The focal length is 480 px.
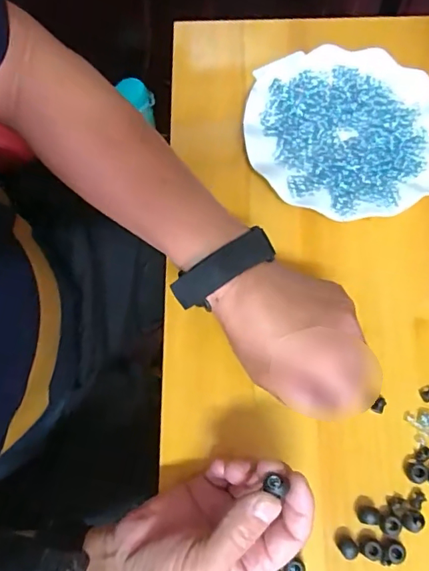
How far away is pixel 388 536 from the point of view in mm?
338

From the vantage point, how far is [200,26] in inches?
20.73

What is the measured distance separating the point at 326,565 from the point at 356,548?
2.8 cm

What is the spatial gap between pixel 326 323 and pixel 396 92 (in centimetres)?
27.5

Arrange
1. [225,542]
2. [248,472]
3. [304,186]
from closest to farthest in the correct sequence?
[225,542]
[248,472]
[304,186]

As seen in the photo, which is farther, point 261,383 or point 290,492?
point 261,383

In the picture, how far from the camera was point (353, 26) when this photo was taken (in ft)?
1.718

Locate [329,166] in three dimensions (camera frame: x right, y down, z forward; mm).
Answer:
(104, -108, 443)

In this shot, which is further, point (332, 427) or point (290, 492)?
point (332, 427)

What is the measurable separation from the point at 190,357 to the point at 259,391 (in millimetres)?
62

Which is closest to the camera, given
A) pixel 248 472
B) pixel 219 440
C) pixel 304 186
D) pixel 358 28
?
pixel 248 472

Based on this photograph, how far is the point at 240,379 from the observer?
1.257 feet

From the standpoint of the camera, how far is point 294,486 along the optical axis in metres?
0.281

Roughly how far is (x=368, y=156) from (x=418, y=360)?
0.614 feet

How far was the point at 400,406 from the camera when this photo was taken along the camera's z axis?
1.233 ft

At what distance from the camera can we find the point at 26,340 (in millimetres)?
379

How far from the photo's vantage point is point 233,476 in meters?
0.294

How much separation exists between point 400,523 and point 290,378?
0.452 ft

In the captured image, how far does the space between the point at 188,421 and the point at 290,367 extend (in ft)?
0.352

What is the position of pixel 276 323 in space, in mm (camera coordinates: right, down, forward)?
(40, 25, 312)

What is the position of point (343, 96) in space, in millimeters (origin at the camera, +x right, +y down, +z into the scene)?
(123, -180, 469)

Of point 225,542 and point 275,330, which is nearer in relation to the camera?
point 225,542

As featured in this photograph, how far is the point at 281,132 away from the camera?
0.456m
